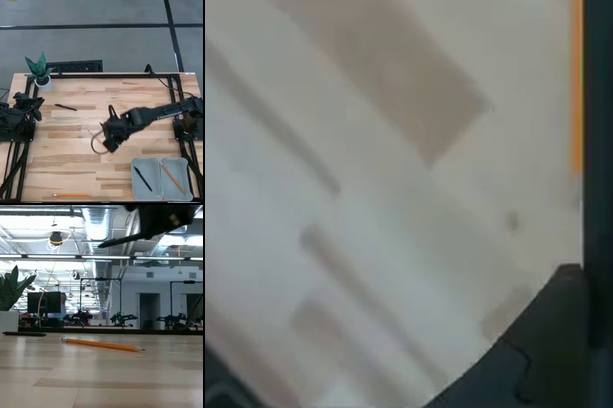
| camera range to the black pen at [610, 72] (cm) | 8.5 |
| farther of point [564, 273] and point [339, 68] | point [339, 68] |
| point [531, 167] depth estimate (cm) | 28.0 |
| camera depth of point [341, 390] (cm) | 35.9 |
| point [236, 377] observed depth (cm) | 38.9 |
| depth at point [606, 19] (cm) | 8.3 |
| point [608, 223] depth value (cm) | 9.1 |
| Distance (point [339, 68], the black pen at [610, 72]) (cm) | 24.3 |
